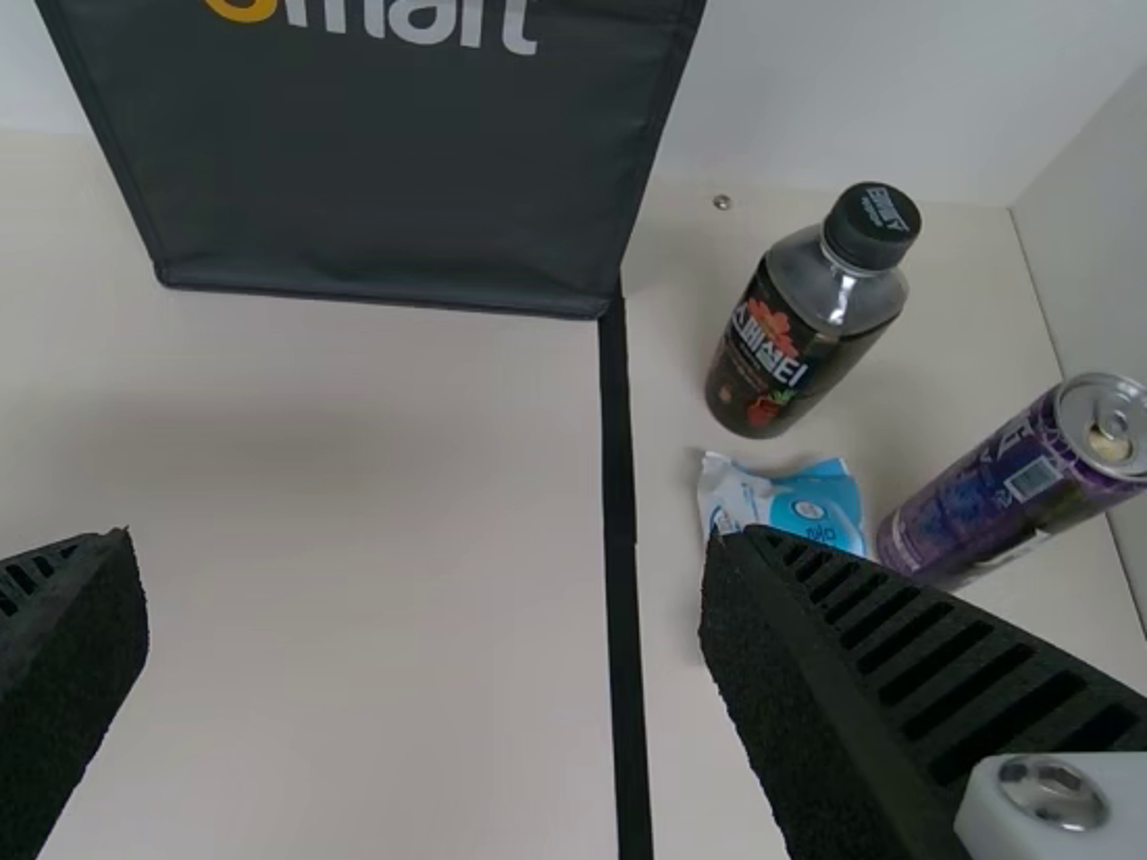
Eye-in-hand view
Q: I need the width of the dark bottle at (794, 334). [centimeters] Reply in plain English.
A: To fit around the dark bottle at (794, 334), the fingers should spread 7 cm.
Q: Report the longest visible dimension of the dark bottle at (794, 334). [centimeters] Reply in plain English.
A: Lengthwise, the dark bottle at (794, 334) comes in at around 16 cm.
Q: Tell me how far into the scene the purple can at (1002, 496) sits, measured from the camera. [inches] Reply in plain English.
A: The purple can at (1002, 496) appears at a camera distance of 15 in.
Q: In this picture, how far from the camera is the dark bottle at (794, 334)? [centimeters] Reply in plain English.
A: From the viewpoint of this photo, the dark bottle at (794, 334) is 42 cm away.
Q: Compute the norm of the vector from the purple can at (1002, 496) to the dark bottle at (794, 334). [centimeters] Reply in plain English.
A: The segment joining the purple can at (1002, 496) and the dark bottle at (794, 334) has a length of 13 cm.
